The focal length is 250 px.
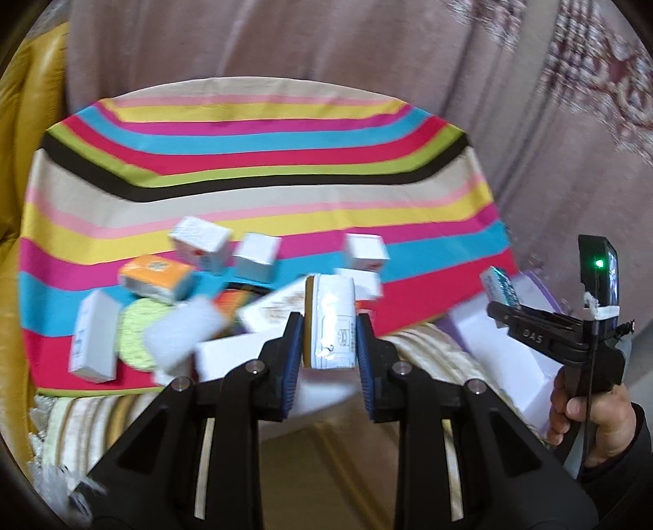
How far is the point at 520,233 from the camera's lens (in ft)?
2.900

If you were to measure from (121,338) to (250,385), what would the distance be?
0.202 metres

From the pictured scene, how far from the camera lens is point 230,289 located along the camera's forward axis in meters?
0.222

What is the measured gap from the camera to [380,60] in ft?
1.741

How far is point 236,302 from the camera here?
213mm

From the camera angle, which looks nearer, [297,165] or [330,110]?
[297,165]

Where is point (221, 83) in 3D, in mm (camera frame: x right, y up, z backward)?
(-253, 403, -447)

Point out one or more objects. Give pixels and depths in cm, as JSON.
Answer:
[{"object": "white cubes", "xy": [257, 257], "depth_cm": 25.5}]

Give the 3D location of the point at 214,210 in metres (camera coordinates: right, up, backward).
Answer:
(-0.172, 0.068, -0.343)

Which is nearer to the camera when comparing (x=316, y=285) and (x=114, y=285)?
(x=316, y=285)

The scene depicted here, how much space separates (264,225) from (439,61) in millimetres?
651

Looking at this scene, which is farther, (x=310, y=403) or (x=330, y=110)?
(x=330, y=110)

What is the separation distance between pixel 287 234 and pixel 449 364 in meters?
0.253

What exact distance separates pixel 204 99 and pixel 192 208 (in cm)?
32.3

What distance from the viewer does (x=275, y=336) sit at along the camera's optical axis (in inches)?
6.09

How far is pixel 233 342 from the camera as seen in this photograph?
14.2 centimetres

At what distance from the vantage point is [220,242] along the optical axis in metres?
0.249

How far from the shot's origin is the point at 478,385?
6.5cm
